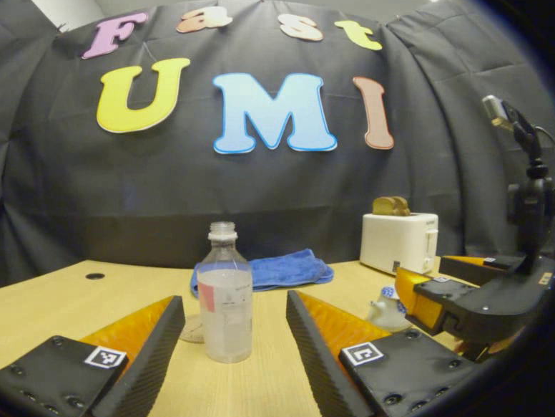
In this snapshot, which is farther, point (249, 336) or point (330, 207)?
point (330, 207)

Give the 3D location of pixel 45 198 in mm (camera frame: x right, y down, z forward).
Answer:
(-843, -25, 515)

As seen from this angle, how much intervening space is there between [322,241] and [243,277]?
49.9 cm

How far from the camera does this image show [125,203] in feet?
1.93

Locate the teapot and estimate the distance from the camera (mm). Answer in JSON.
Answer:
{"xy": [384, 312], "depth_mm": 288}

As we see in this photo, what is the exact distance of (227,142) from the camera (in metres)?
0.62

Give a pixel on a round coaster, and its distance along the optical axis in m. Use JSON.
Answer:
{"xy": [194, 329], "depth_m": 0.320}

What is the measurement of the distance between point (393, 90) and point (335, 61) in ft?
0.92

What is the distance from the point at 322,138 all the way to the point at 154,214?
577 mm

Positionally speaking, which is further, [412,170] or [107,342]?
[412,170]

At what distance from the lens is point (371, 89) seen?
72.0 centimetres

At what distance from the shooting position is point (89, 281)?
1.448 feet

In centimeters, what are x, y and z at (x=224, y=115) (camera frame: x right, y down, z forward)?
(-14.7, -31.4, 61.6)

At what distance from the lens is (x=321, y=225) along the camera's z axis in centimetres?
69.4

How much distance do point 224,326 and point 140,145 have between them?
63.3cm

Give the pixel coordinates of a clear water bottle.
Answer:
(225,300)

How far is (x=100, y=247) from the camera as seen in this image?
23.36 inches

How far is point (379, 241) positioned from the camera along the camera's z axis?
22.98 inches

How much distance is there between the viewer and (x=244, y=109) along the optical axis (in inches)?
24.68

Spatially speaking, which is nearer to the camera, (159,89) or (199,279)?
(199,279)
